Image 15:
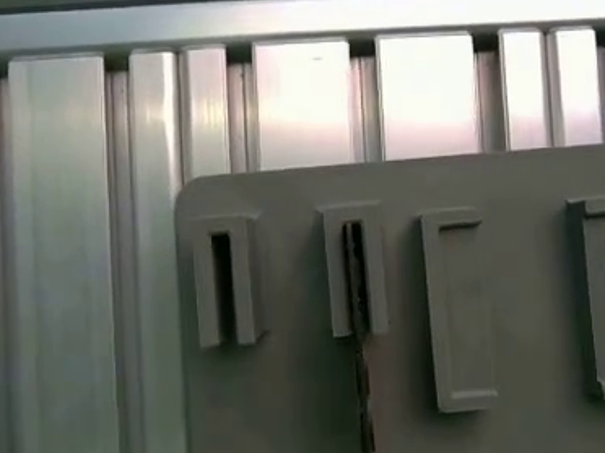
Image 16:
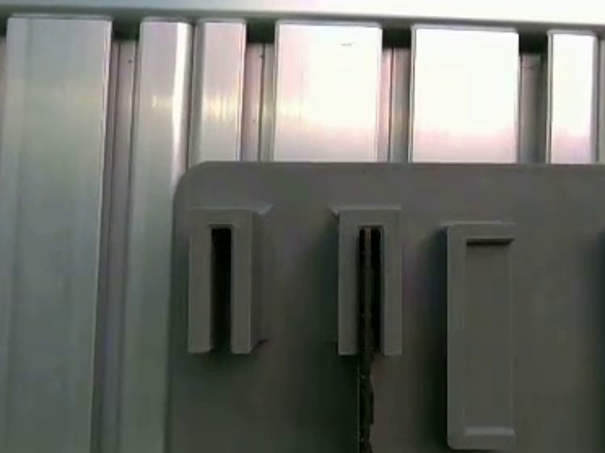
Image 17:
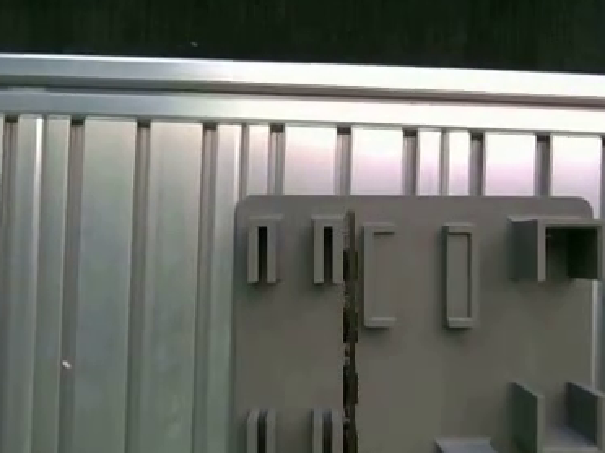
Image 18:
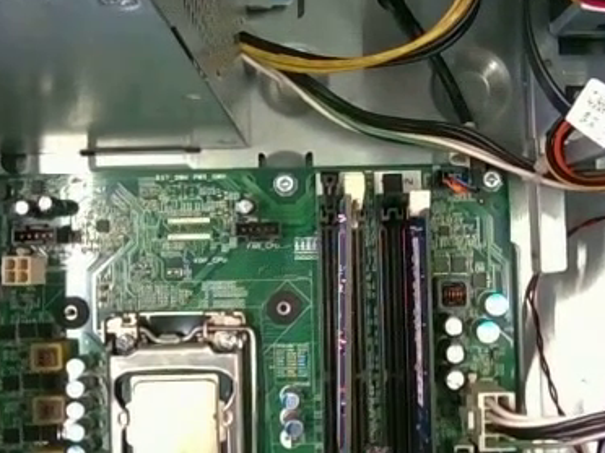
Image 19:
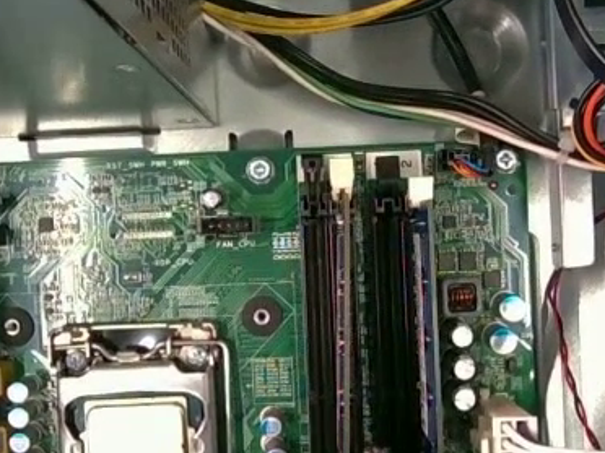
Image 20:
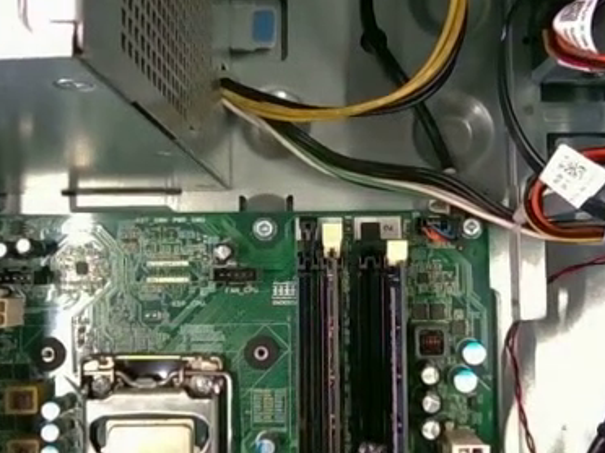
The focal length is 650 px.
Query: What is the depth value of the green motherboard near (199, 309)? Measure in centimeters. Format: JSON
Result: {"value_cm": 22.6}
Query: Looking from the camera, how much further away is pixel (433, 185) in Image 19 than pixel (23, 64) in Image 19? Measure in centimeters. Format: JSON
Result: {"value_cm": 7.1}
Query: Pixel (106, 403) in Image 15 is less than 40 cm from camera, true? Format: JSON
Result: {"value": true}
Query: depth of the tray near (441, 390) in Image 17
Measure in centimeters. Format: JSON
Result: {"value_cm": 37.2}
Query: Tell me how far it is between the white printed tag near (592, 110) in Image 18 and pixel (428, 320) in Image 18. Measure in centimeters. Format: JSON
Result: {"value_cm": 8.3}
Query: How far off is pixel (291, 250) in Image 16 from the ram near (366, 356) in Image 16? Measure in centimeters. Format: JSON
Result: {"value_cm": 3.7}
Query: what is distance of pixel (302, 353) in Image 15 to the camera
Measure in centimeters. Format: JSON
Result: {"value_cm": 19.7}
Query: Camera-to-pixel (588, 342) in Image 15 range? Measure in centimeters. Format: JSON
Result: {"value_cm": 19.0}
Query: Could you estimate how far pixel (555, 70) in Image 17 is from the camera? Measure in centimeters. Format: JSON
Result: {"value_cm": 119.4}
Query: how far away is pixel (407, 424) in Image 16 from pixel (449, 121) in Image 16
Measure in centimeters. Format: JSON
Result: {"value_cm": 8.6}
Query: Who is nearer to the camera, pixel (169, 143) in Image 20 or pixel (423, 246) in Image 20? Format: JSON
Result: {"value": "pixel (169, 143) in Image 20"}
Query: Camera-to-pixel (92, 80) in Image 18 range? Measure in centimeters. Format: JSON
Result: {"value_cm": 14.5}
